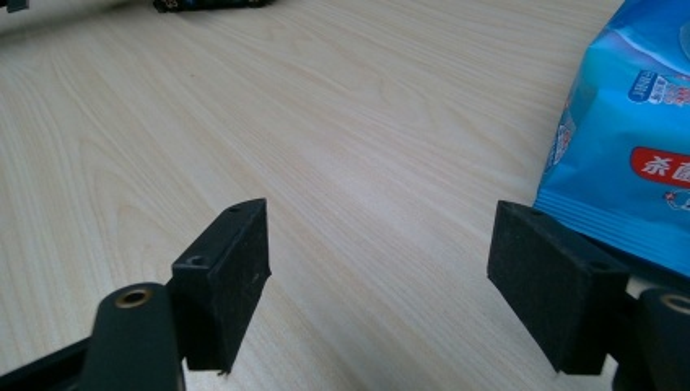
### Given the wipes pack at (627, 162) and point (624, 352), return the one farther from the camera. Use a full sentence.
When the wipes pack at (627, 162) and point (624, 352) are compared by camera distance, the farther is the wipes pack at (627, 162).

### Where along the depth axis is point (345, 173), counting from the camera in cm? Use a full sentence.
From where the picture was taken, point (345, 173) is about 19.7 centimeters away.

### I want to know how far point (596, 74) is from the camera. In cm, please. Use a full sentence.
In this image, the depth of point (596, 74) is roughly 14.4 centimeters.

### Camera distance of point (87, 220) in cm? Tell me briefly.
The camera is separated from point (87, 220) by 19.2 centimeters.

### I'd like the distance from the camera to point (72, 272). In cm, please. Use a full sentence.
The estimated depth of point (72, 272) from the camera is 17.1 centimeters.

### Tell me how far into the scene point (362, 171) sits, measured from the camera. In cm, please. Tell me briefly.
The camera depth at point (362, 171) is 19.6 centimeters.

